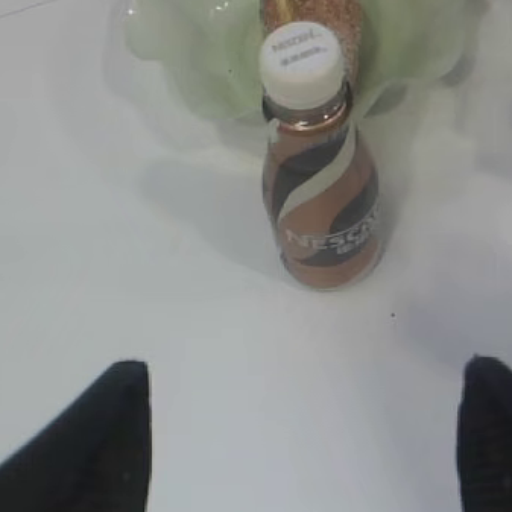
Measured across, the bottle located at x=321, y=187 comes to 5cm.
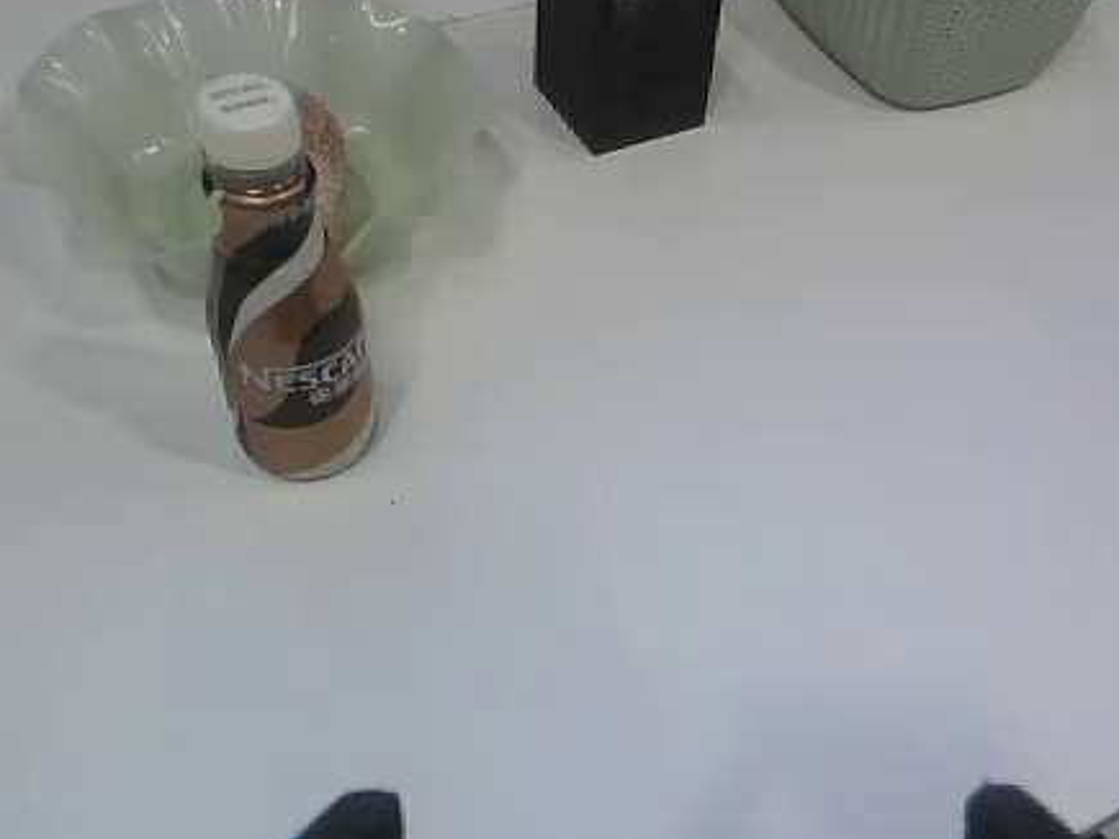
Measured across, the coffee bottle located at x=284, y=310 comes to 5cm.
